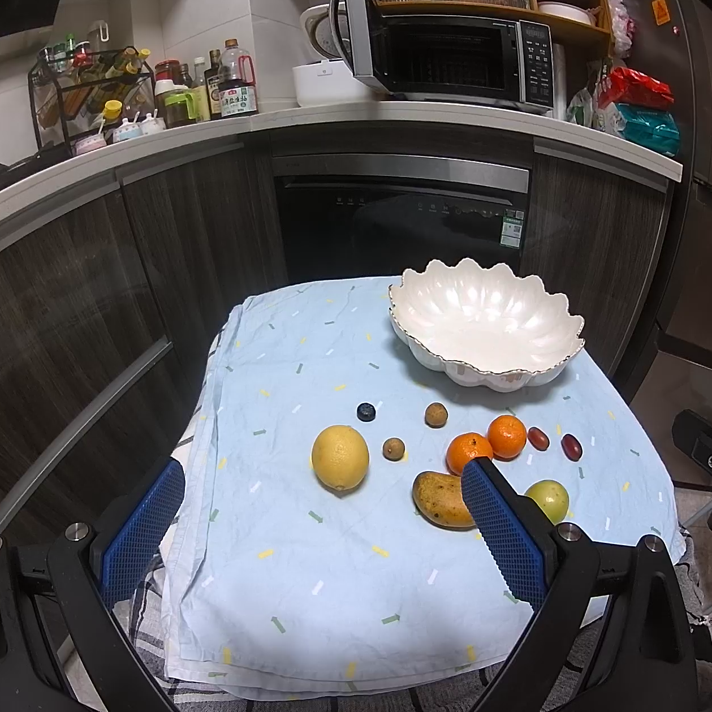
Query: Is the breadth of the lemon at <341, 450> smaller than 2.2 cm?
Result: no
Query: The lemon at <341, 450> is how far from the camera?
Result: roughly 29.9 cm
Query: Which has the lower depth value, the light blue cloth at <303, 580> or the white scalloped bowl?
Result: the light blue cloth
